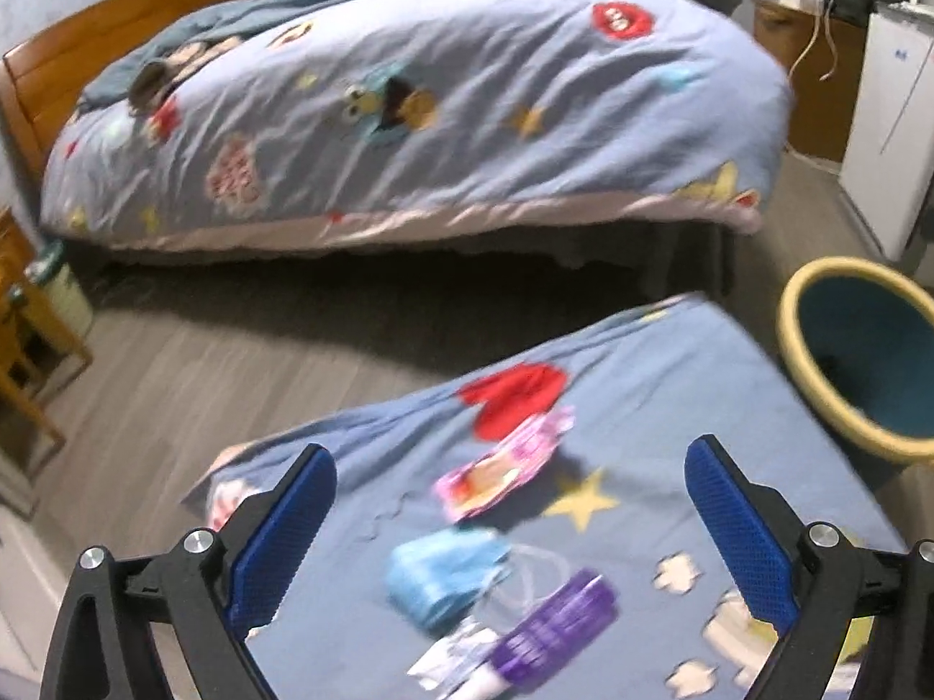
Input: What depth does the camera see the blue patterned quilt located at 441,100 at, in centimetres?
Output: 50.9 cm.
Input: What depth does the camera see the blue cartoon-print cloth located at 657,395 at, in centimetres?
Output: 35.6 cm.
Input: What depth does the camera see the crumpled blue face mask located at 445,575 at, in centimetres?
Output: 24.7 cm.
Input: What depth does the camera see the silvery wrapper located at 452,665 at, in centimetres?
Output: 21.8 cm.
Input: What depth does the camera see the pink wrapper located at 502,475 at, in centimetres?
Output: 30.1 cm.
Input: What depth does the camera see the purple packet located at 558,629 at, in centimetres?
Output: 21.7 cm.
